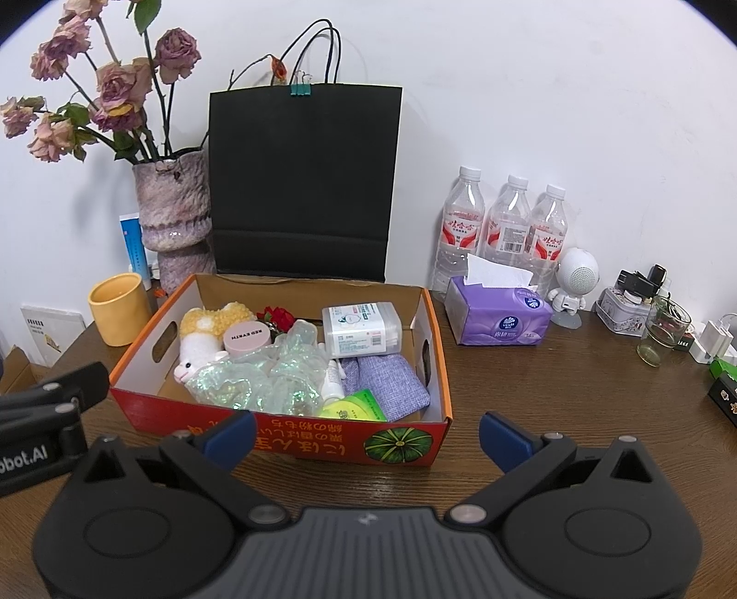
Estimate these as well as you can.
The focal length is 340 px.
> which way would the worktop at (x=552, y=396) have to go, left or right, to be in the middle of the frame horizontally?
left
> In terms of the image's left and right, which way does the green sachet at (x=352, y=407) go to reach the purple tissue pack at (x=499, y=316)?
right
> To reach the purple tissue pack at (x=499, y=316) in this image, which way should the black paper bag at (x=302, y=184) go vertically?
down
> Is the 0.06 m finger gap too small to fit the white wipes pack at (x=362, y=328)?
yes
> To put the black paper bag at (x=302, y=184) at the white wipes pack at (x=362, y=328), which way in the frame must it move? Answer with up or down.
down
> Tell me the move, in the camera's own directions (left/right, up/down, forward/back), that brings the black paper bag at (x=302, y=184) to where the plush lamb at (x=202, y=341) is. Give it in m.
0.105 to the left, 0.197 down, 0.040 back
